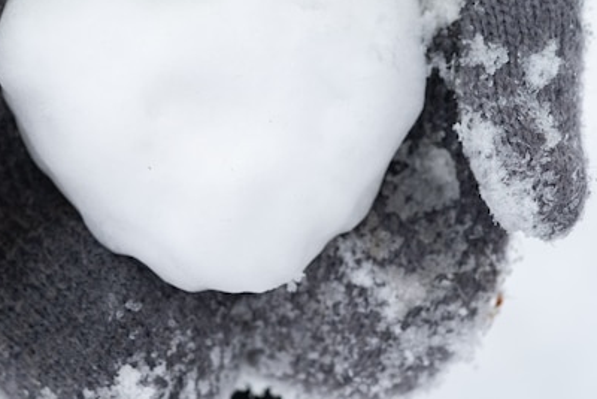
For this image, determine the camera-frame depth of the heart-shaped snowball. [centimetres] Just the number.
46.9
